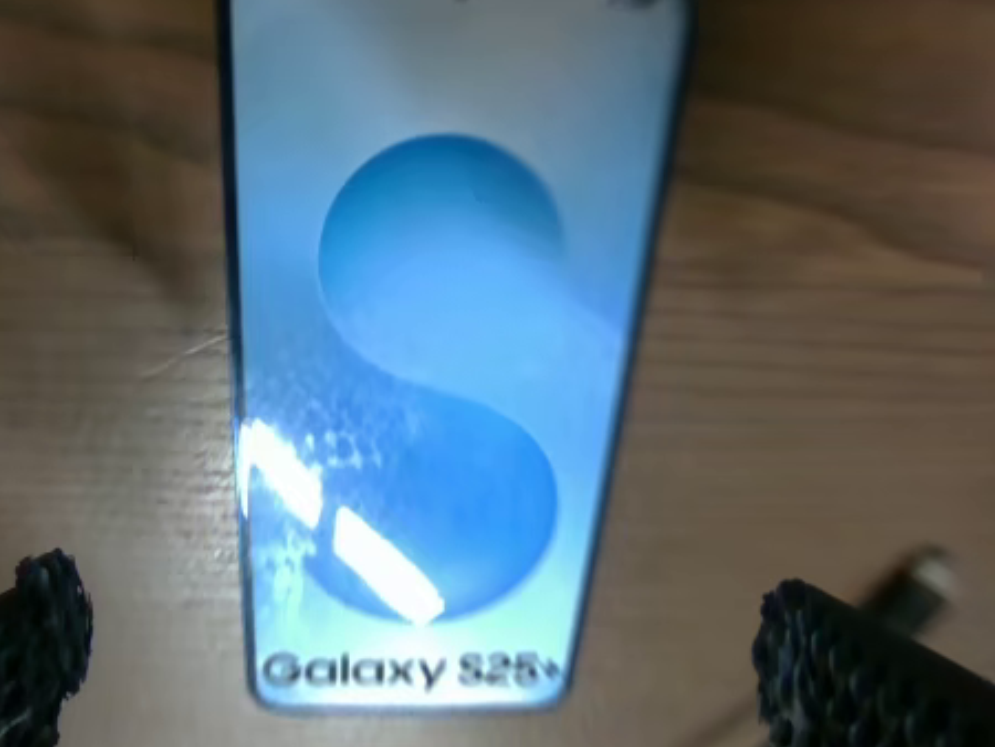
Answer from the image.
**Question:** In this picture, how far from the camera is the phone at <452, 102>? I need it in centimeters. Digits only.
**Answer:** 11.3

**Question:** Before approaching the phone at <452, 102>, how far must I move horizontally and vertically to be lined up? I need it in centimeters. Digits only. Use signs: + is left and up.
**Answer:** -0.6, +6.0

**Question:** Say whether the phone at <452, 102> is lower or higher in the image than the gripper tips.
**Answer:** higher

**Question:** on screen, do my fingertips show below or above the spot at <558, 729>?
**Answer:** above

